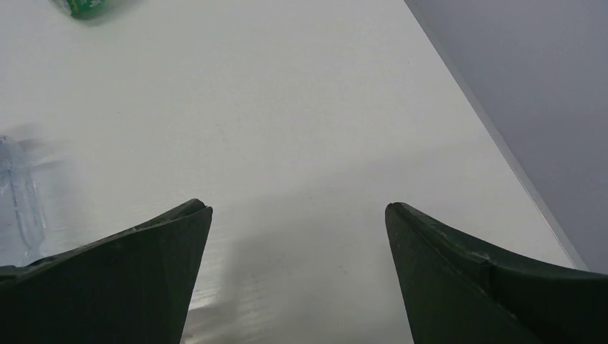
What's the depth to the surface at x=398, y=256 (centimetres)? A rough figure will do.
About 13 centimetres

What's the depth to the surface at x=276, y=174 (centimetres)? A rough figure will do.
About 22 centimetres

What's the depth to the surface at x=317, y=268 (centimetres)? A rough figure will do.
About 19 centimetres

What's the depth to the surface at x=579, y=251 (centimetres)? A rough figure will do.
About 21 centimetres

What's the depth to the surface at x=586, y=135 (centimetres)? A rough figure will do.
About 20 centimetres

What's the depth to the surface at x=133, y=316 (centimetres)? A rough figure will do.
About 8 centimetres

